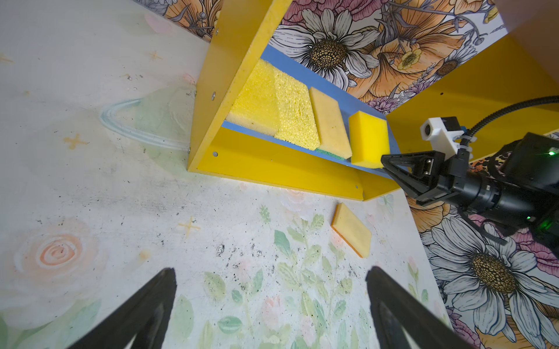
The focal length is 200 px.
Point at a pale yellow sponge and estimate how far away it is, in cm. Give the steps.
Pixel: (348, 226)
Edge pixels: (335, 212), (369, 248)
Apparent size = √((369 - 335)² + (248 - 212)²) = 50 px
Actual size ≈ 12.4 cm
Distance from the camera = focal length × actual size / apparent size = 200 × 12.4 / 50 = 49.6 cm
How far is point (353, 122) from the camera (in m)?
0.358
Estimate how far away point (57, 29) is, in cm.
31.0
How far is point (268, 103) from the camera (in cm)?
26.2
